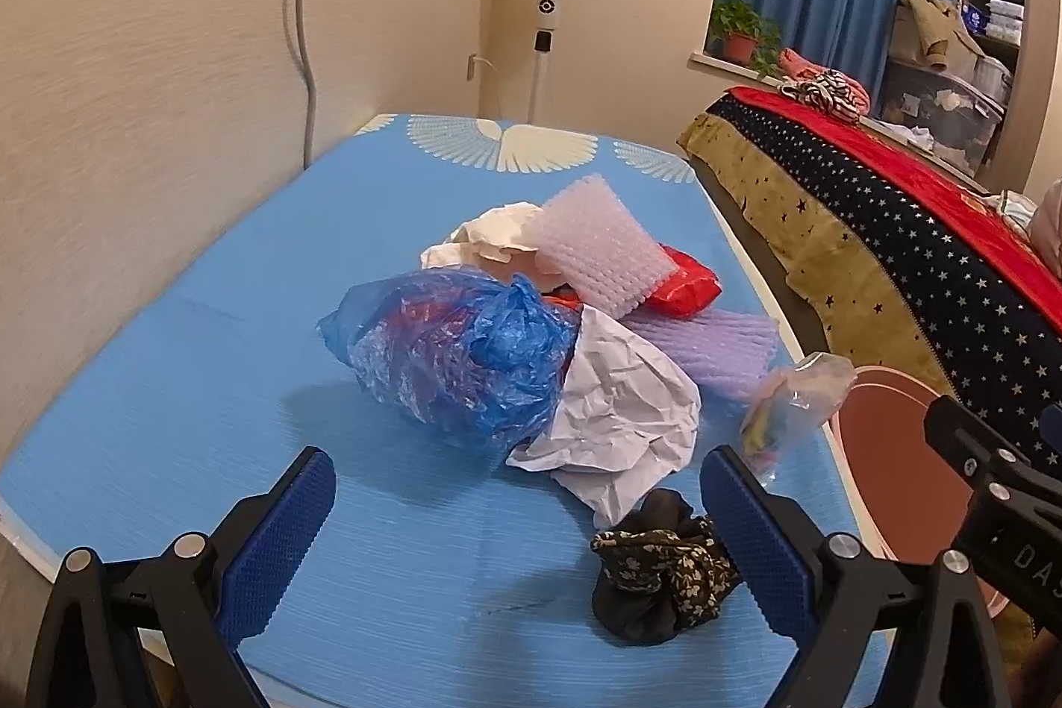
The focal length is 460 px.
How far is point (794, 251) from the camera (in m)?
0.664
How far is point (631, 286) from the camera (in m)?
0.255
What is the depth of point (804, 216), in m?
0.645
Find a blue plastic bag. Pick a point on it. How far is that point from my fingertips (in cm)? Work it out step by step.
Where the fingertips would meet: at (518, 440), depth ≈ 13.1 cm
Blue plastic bag: at (454, 347), depth ≈ 17.5 cm
Ahead = object depth − fingertip depth = 17.5 − 13.1 = 4.4 cm
Right of the fingertips ≈ -2.4 cm
Down from the fingertips ≈ -2.5 cm
Distance = √(ahead² + right² + down²) = √(4.4² + (-2.4)² + (-2.5)²) = 5.6 cm
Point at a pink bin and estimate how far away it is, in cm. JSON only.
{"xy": [890, 401], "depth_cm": 32.2}
